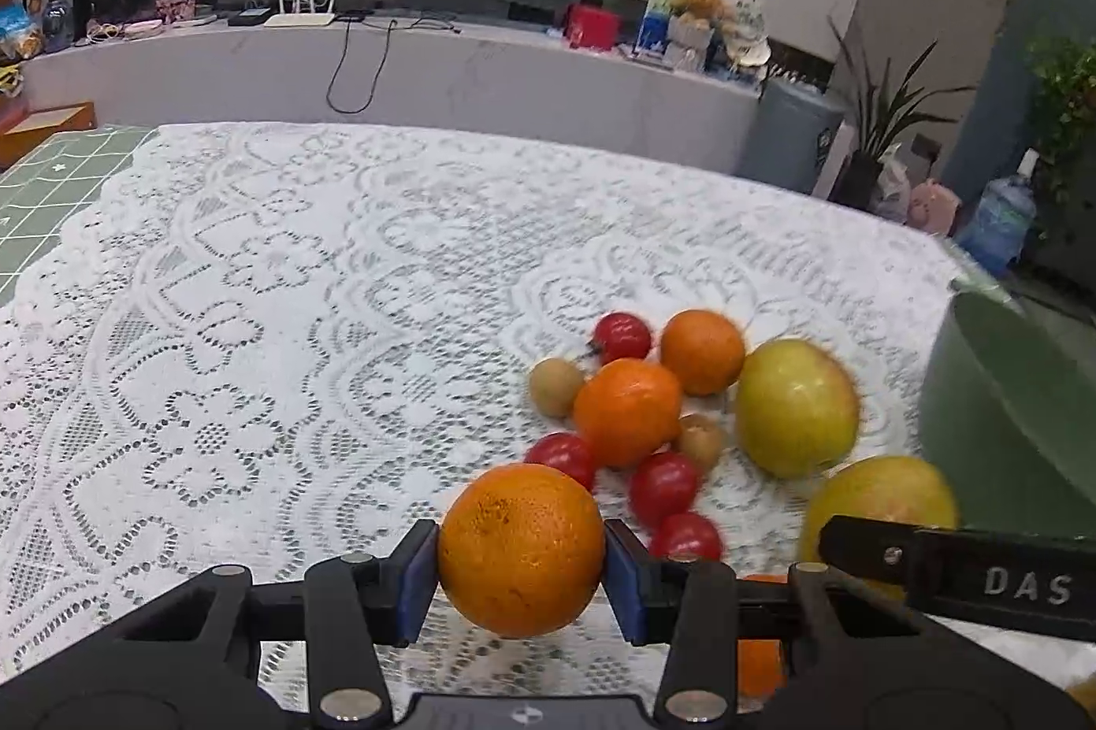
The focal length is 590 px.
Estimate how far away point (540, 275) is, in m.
0.36
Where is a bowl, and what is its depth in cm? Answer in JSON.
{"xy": [979, 435], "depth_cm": 22.7}
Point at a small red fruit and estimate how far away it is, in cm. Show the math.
Position in the image: (621, 335)
Opposite edges: (591, 341), (651, 332)
Size in pixels = √((651 − 591)² + (341 − 332)²) = 61 px
Physical size ≈ 3.1 cm
Depth = focal length × physical size ÷ size in pixels = 590 × 3.1 ÷ 61 = 30.0 cm
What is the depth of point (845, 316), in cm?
40.6
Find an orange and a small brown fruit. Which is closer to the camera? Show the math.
Orange: at (520, 538), depth ≈ 13.1 cm
Small brown fruit: at (555, 382), depth ≈ 26.1 cm
Compare the depths: 13.1 < 26.1
Answer: orange
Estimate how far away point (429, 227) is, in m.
0.38
